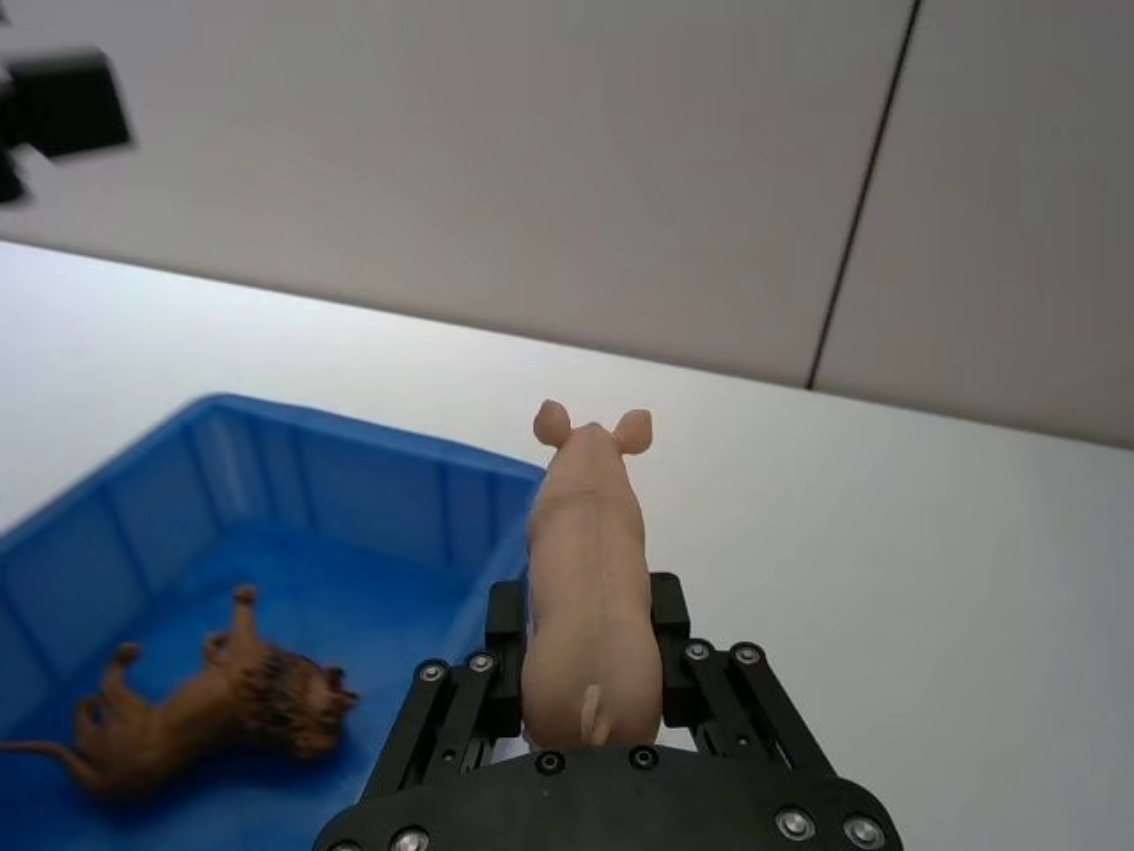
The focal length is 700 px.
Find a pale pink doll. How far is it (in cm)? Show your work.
Position in the image: (592, 568)
Opposite edges: (529, 575), (648, 571)
Size in the image = sqrt((648 - 529)^2 + (575 - 571)^2) = 119 px
True size: about 2.7 cm
Depth = focal length * true size / size in the image = 700 * 2.7 / 119 = 15.9 cm
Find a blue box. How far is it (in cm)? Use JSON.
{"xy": [337, 461], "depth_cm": 32.1}
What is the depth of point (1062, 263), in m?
0.42
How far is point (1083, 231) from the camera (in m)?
0.41
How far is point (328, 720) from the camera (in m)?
0.25
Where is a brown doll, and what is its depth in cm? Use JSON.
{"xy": [204, 699], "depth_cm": 24.1}
